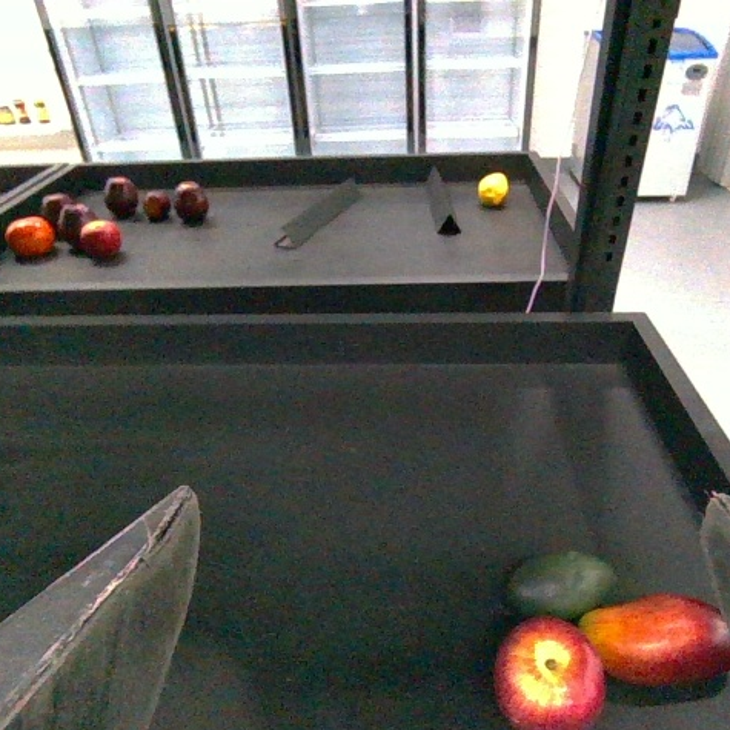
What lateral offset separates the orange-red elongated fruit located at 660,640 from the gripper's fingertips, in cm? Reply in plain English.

Approximately 18.8 cm right.

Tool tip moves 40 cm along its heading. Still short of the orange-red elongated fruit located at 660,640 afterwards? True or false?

False

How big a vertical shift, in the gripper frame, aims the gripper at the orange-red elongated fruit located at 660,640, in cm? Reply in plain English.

A correction of 33.3 cm down.

